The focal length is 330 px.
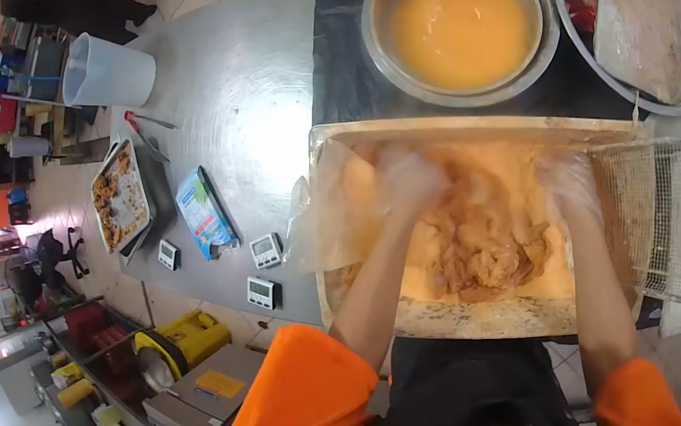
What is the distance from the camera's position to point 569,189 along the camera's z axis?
364 millimetres

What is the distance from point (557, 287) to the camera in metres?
0.484

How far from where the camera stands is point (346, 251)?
530mm

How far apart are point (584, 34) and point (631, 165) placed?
242mm

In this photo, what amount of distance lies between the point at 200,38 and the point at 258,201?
47.8cm

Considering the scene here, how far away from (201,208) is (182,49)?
44.6cm

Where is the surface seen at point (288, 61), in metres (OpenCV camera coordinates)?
(-0.126, -0.321, 0.655)

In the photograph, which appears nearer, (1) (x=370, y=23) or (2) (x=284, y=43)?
(1) (x=370, y=23)

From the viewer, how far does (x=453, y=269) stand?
526 mm

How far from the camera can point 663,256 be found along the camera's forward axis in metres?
0.302

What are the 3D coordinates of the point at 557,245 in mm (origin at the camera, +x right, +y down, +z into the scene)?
(383, 64, 494)

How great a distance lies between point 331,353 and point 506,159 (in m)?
0.418

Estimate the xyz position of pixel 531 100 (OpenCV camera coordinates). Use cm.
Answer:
(34.0, -20.5, 49.7)

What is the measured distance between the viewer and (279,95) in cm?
67.5

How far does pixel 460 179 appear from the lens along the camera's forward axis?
533 millimetres

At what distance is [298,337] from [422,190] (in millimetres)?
253

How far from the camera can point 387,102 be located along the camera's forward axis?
58.9cm

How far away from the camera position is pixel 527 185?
19.63 inches

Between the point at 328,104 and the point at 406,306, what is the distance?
1.348ft
